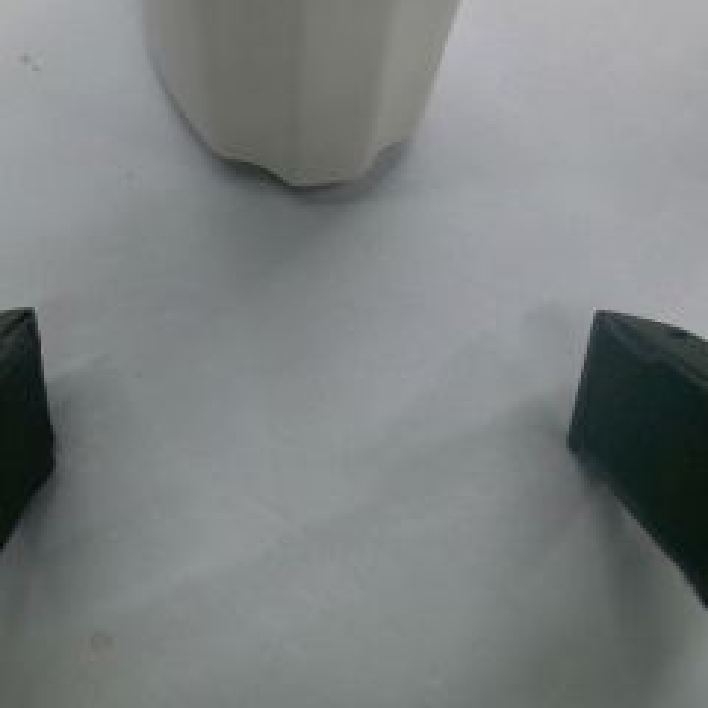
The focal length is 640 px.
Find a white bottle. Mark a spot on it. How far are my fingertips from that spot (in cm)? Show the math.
Where the fingertips would meet: at (328, 365), depth ≈ 11.2 cm
White bottle: at (299, 78), depth ≈ 9.6 cm
Ahead = object depth − fingertip depth = 9.6 − 11.2 = -1.6 cm
Right of the fingertips ≈ -0.6 cm
Down from the fingertips ≈ -4.3 cm
Distance = √(ahead² + right² + down²) = √((-1.6)² + (-0.6)² + (-4.3)²) = 4.6 cm
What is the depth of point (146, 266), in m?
0.11
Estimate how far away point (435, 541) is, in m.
0.10
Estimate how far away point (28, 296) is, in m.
0.11
